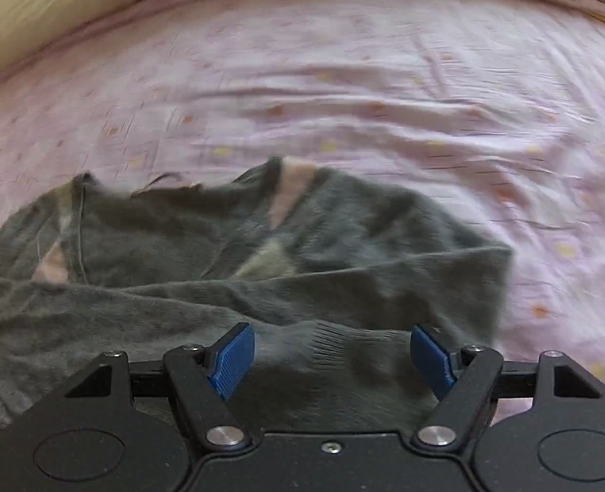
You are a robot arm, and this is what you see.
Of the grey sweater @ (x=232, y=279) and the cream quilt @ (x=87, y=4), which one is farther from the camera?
cream quilt

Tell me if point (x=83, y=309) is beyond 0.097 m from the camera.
yes

